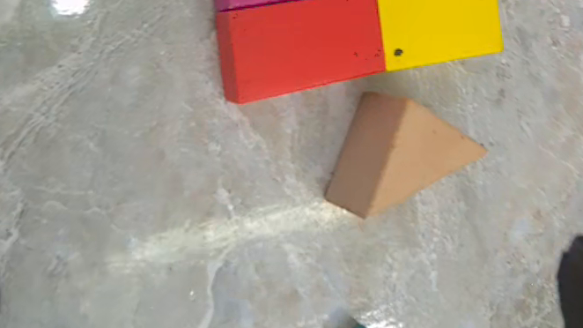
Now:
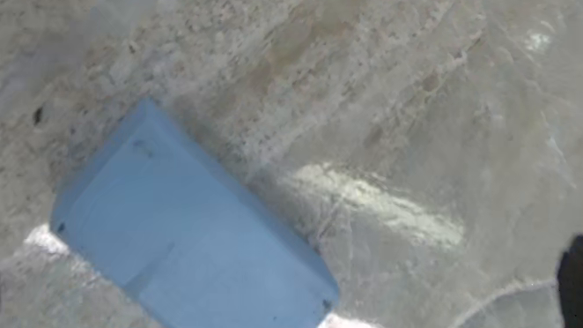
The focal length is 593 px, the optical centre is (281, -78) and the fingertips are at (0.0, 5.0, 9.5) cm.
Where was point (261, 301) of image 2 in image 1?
out of view
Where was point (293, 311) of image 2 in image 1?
out of view
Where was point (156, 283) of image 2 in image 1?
out of view
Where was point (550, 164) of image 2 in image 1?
[142, 259]
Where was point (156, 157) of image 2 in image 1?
out of view
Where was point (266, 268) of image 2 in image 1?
out of view
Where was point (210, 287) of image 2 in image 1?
out of view
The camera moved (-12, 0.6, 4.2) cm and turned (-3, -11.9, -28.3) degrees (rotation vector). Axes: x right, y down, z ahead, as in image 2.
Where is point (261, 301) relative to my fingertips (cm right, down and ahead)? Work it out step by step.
In image 1: out of view, so can't triangulate
Estimated depth ≈ 12.9 cm
Right of the camera ≈ -0.4 cm
Down from the camera ≈ 7.7 cm
Offset = (right, down, depth) − fingertips = (-0.4, 7.7, 12.9) − (0.0, 5.0, 9.5) = (-0.4, 2.7, 3.4) cm
Is that point where the fingertips would close? no
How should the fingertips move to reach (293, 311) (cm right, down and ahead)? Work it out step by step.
In image 1: out of view, so can't triangulate
Estimated depth ≈ 13.1 cm
Right of the camera ≈ 0.3 cm
Down from the camera ≈ 8.0 cm
Offset = (right, down, depth) − fingertips = (0.3, 8.0, 13.1) − (0.0, 5.0, 9.5) = (0.3, 3.0, 3.6) cm
Is that point where the fingertips would close? no
